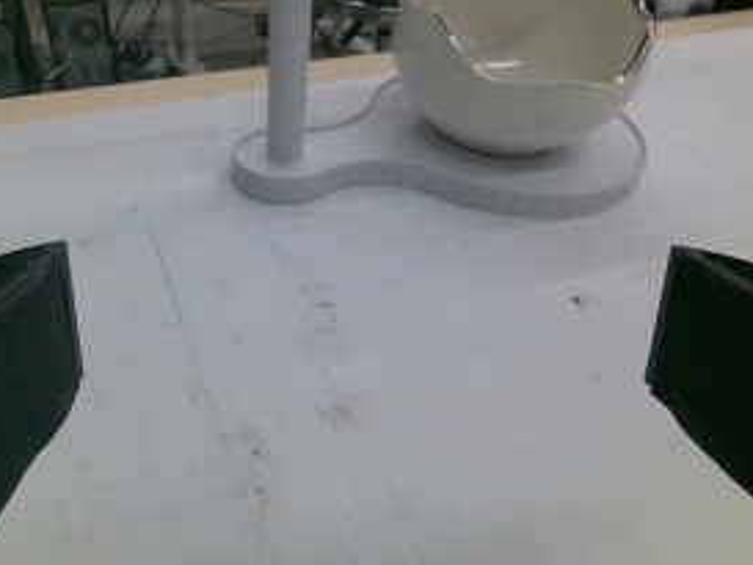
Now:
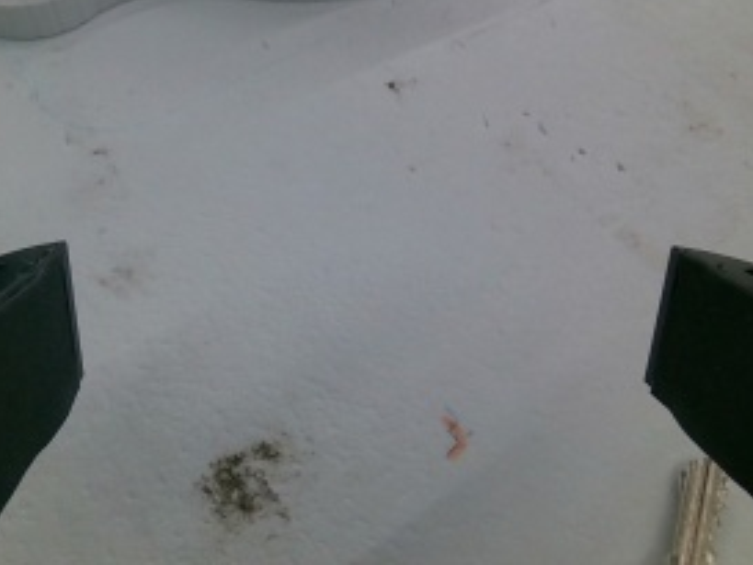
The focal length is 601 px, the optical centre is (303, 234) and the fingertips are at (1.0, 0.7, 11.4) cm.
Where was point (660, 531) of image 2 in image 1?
out of view
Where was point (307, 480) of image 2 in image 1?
out of view
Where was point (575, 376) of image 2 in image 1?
out of view
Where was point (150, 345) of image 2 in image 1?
[361, 479]
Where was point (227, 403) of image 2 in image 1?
[424, 549]
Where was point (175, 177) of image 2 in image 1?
[386, 339]
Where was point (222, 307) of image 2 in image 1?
[423, 461]
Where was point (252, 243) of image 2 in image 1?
[451, 411]
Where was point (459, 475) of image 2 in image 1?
out of view
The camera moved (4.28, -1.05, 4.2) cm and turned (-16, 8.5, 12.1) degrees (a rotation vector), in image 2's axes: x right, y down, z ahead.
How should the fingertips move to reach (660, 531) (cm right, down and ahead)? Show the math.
Same point in image 1: out of view, so can't triangulate
Depth by eye: about 14.4 cm
Right of the camera: about 8.7 cm
Down from the camera: about 7.2 cm
From the fingertips = (right, down, depth) - fingertips = (8.7, 7.2, 14.4) - (1.0, 0.7, 11.4) = (7.7, 6.5, 3.0) cm
Between the fingers? no
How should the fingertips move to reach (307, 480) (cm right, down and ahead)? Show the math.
Same point in image 1: out of view, so can't triangulate
Depth by eye: about 15.0 cm
Right of the camera = (x - centre x) * depth / focal length = (307 - 303) * 15.0 / 601 = 0.1 cm
Down from the camera = (y - centre y) * depth / focal length = (480 - 234) * 15.0 / 601 = 6.1 cm
From the fingertips = (right, down, depth) - fingertips = (0.1, 6.1, 15.0) - (1.0, 0.7, 11.4) = (-0.9, 5.4, 3.6) cm
Between the fingers? no
